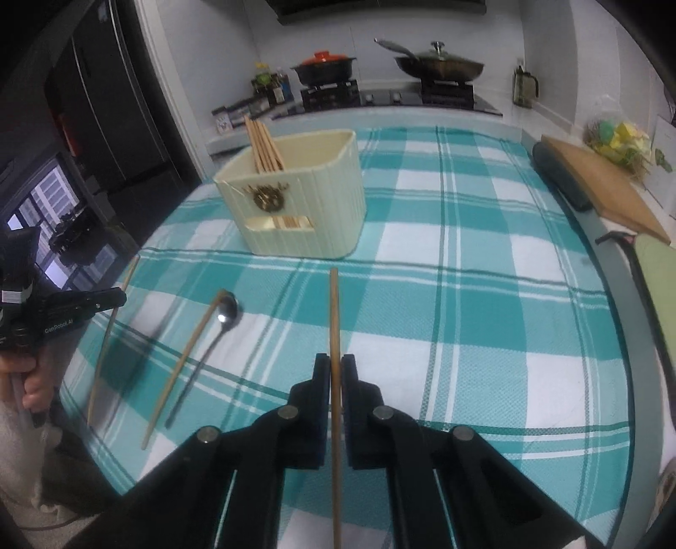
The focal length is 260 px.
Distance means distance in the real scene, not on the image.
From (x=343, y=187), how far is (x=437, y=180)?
9.46 inches

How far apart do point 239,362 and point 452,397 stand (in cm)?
20.8

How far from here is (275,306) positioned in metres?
0.289

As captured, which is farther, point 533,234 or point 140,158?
point 140,158

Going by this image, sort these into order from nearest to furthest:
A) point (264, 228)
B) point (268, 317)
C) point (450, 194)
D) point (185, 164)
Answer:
point (268, 317) < point (264, 228) < point (450, 194) < point (185, 164)

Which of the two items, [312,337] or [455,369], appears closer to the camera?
[455,369]

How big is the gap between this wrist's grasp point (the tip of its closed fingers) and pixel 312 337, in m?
0.130

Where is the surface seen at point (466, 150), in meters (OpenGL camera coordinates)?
(0.304, 0.324, -0.471)

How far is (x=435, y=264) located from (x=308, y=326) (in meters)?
0.161

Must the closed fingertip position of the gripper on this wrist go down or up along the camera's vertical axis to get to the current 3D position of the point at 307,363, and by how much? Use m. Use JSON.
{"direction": "down", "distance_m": 0.032}

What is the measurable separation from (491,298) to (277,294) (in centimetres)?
24.1

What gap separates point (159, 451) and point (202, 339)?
147mm

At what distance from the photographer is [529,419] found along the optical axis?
0.512 feet

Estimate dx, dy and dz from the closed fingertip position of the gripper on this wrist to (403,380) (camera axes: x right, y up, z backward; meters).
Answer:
(0.060, -0.041, -0.082)

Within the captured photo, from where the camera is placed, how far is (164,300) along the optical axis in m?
0.338

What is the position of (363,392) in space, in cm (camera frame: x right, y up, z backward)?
(1.1, -3.5, -8.6)

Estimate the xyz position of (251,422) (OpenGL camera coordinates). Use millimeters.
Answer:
(-75, -120, -209)

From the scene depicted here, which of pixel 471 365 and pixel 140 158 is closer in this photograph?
pixel 471 365

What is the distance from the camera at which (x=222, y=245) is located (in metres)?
0.391

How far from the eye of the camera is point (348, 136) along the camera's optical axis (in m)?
0.289

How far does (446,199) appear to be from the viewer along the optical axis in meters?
0.359

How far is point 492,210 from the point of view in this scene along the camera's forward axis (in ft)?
1.071

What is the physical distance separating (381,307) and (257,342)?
0.134m

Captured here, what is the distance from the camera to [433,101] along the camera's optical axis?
2.038 feet

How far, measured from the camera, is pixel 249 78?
2.775ft

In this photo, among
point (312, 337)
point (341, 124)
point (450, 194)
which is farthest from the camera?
point (341, 124)

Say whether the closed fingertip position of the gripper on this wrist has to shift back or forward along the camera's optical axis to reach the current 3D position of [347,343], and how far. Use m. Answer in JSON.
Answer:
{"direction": "forward", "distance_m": 0.117}
